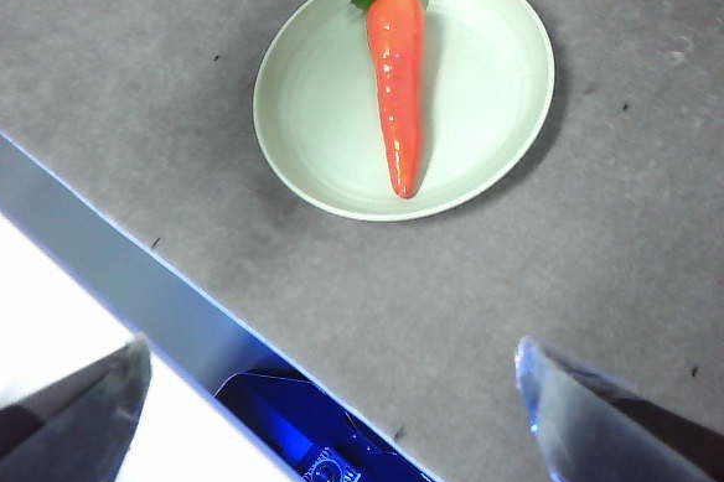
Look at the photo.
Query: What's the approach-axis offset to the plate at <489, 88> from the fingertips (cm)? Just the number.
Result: 27.6
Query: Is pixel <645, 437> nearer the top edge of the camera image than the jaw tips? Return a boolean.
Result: False
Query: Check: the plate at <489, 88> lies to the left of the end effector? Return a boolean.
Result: False
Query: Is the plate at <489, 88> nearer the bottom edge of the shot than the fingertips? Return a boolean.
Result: False
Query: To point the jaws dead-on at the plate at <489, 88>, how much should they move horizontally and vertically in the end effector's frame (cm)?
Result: right: 10.3, then up: 3.5
